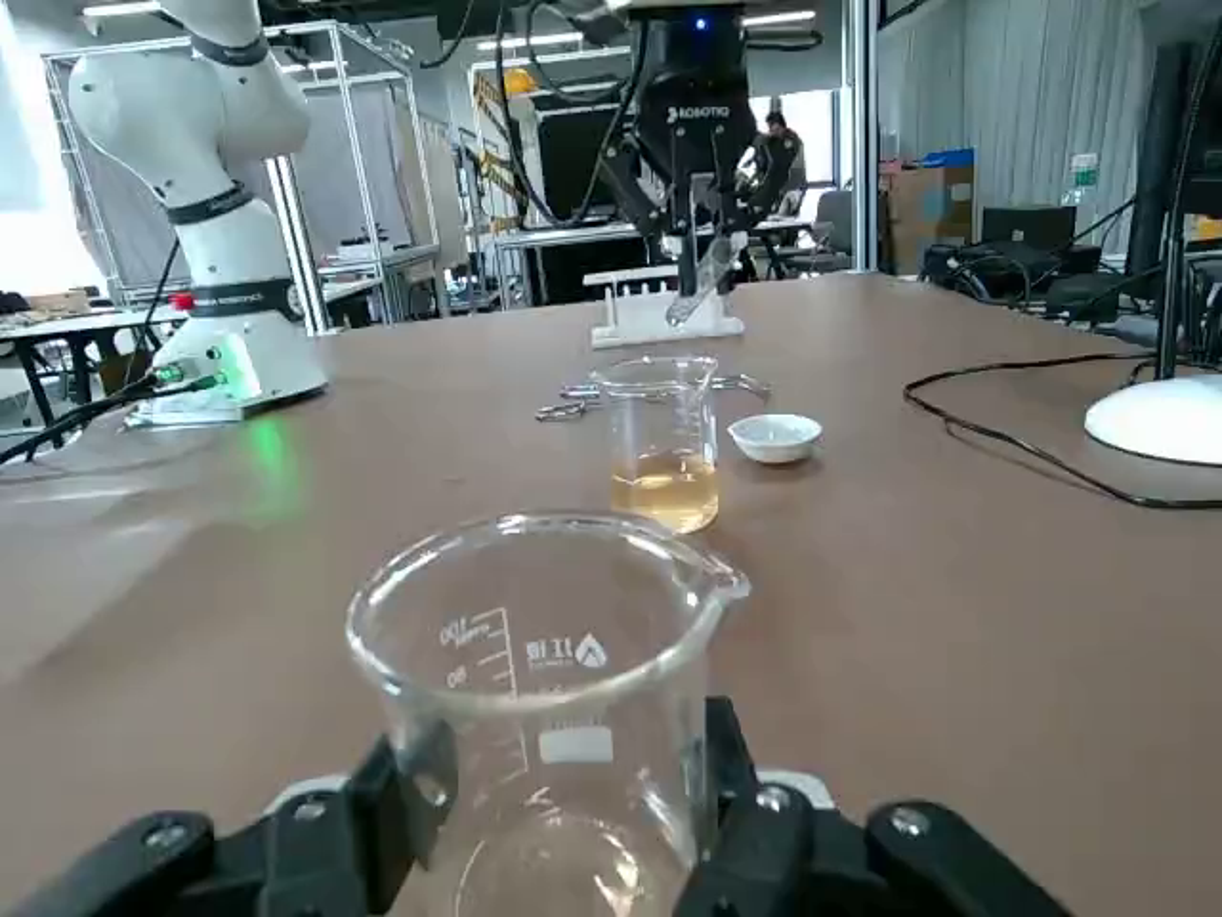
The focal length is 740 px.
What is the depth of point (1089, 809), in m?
0.238
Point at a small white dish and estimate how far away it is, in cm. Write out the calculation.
Pixel: (770, 438)
Edge pixels: (734, 439), (816, 439)
Span in pixels = 816 - 734 = 82 px
Actual span ≈ 5.9 cm
Distance = focal length · actual span / span in pixels = 740 · 5.9 / 82 = 53.2 cm
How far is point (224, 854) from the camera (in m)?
0.102
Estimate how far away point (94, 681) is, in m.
0.368
